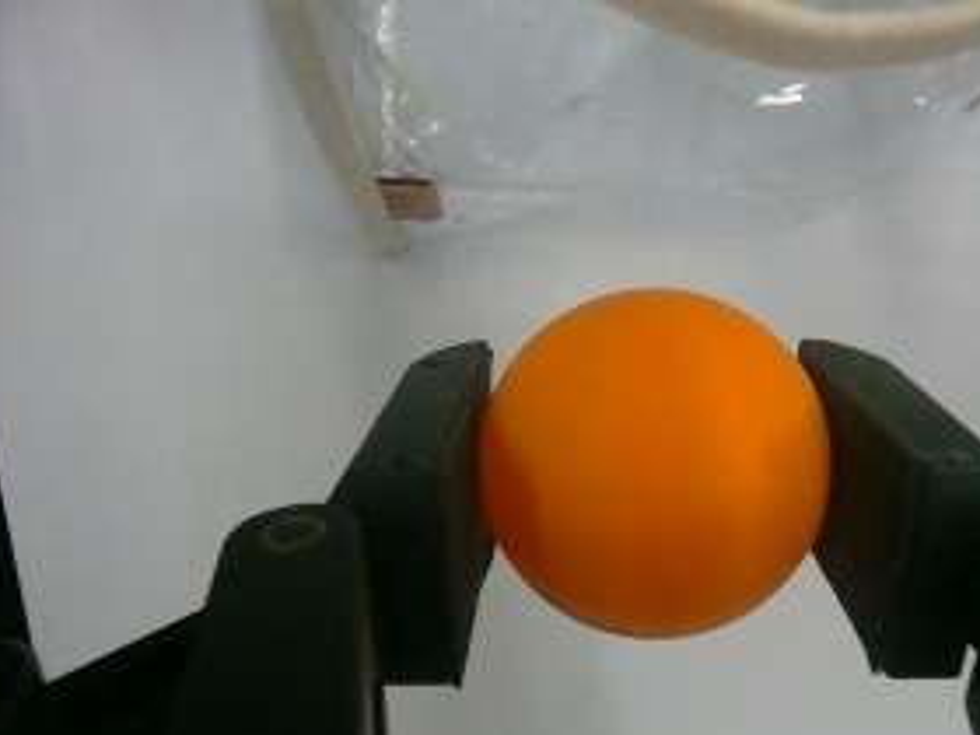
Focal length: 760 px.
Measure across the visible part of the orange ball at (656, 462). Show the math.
True size: about 4.3 cm
Edge pixels: (656, 288), (656, 638)
Size in the image = 638 - 288 = 350 px
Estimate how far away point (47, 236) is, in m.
0.292
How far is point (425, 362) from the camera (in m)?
0.107
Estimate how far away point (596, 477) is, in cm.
8.5
